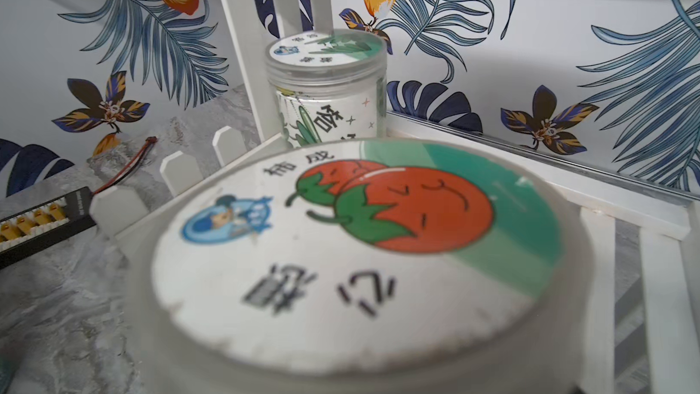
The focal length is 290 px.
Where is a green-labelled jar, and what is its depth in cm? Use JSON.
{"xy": [328, 89], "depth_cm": 17.6}
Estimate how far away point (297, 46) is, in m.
0.196
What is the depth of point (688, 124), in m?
0.379
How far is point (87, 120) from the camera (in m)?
0.499
